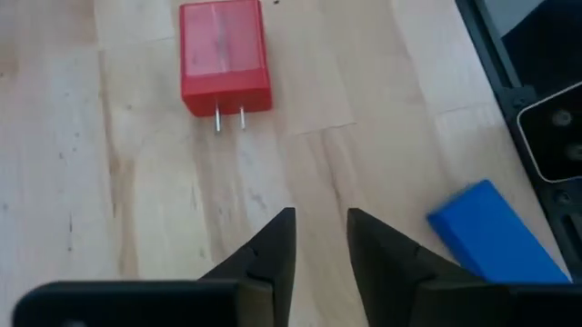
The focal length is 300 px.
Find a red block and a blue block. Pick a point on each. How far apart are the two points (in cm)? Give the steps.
Red block: pixel (223, 51), depth ≈ 14.4 cm
Blue block: pixel (494, 245), depth ≈ 14.1 cm
Gap across the image ≈ 16.2 cm
Depth gap = 14.4 - 14.1 = 0.3 cm
Straight-line distance = sqrt(gap across the image^2 + depth gap^2) = sqrt(16.2^2 + 0.3^2) = 16.2 cm
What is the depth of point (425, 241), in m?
0.15
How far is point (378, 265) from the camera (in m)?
0.08
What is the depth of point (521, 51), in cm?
18.3
